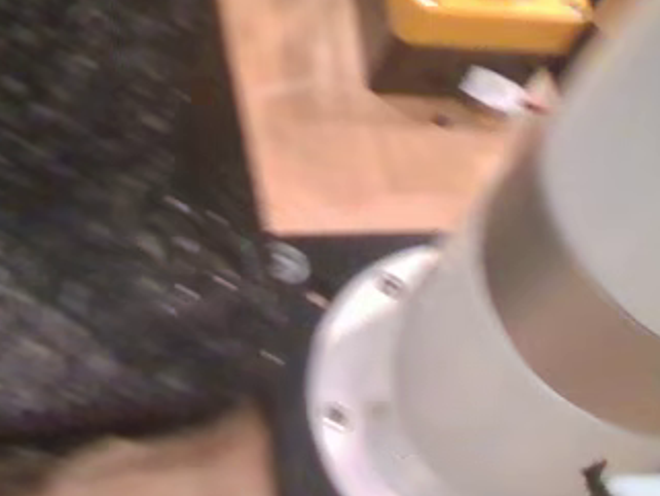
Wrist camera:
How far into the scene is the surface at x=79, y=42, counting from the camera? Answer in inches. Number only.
14.1

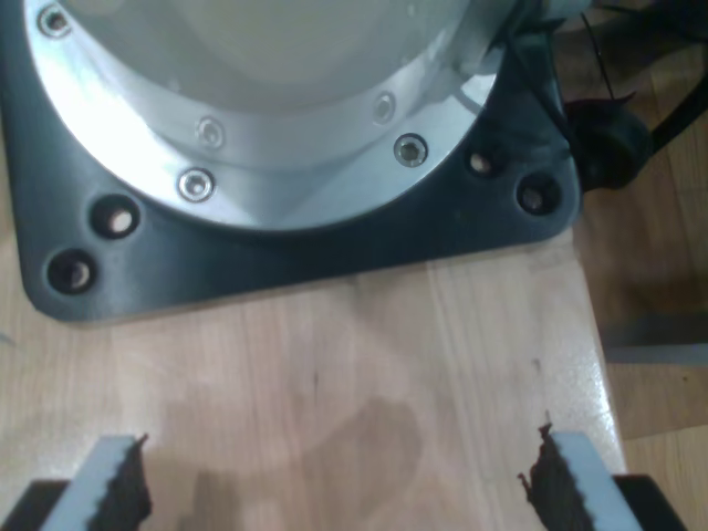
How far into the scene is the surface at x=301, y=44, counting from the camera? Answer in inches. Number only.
4.6

